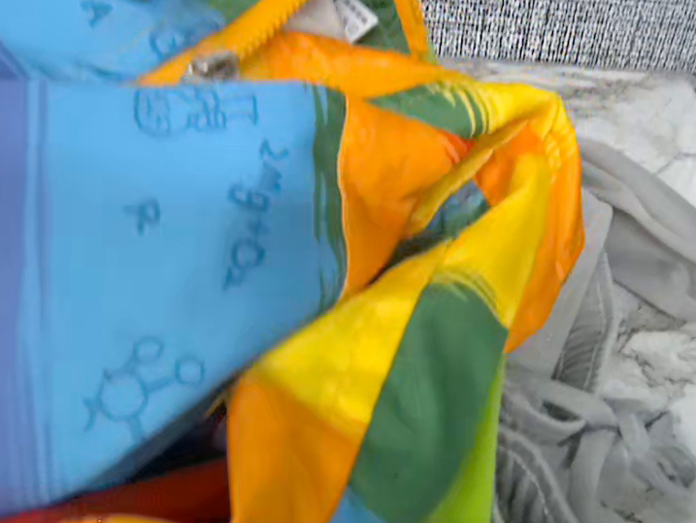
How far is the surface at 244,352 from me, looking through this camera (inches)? 4.9 inches
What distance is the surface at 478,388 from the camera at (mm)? 142 millimetres
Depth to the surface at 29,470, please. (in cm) 11.2 centimetres
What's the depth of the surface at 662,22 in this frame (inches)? 17.5 inches
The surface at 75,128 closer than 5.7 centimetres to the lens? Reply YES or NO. NO
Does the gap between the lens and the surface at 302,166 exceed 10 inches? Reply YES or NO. NO
